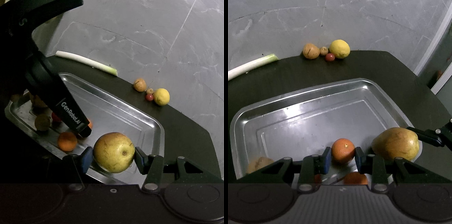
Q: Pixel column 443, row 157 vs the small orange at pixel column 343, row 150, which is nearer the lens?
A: small orange at pixel column 343, row 150
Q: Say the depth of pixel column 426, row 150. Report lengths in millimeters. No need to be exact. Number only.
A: 212
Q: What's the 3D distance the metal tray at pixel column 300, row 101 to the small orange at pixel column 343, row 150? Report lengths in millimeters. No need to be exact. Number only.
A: 120
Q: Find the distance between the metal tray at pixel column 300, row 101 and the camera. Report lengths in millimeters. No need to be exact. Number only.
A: 217
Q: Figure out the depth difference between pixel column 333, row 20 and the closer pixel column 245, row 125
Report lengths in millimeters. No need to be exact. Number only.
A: 116
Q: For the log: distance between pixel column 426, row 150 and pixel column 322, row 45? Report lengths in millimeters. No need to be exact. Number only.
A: 376
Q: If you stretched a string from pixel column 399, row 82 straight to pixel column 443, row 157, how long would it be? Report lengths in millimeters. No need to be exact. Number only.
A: 241
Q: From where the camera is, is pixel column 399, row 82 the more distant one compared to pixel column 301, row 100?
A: Yes
